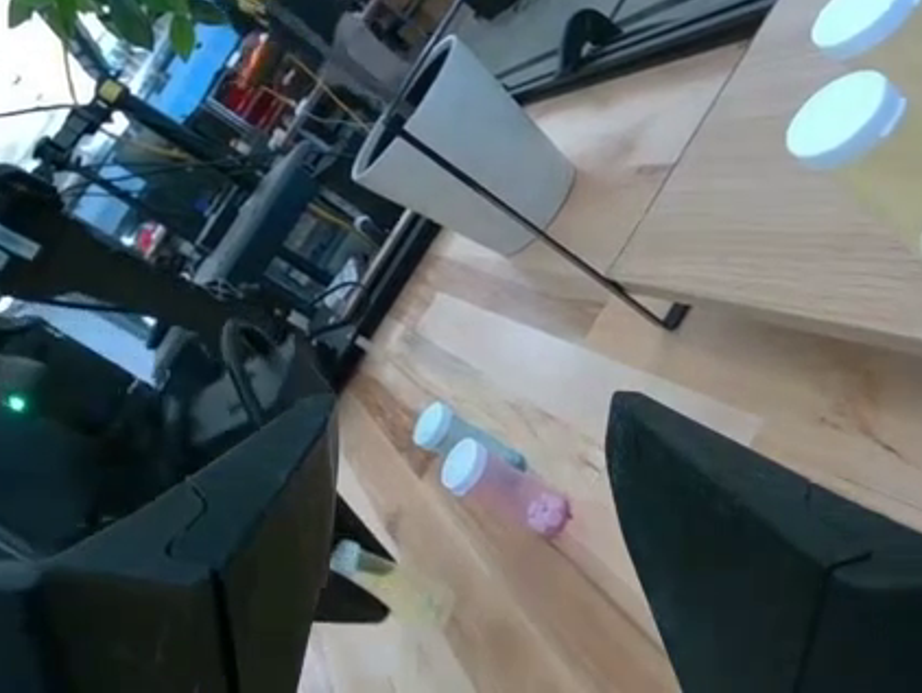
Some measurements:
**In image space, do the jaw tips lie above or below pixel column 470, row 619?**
In the 2D image, the jaw tips are above pixel column 470, row 619.

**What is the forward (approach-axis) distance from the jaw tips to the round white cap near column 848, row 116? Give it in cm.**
Approximately 8.9 cm.

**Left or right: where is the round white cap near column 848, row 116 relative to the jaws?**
The round white cap near column 848, row 116? right.

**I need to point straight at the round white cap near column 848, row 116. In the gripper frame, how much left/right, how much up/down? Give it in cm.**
You'd move 10.1 cm right and 3.8 cm up.

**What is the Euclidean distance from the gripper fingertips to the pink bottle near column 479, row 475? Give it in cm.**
My estimate: 23.2 cm.

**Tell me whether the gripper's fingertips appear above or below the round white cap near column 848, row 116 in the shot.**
The gripper's fingertips appear below the round white cap near column 848, row 116 in the shot.

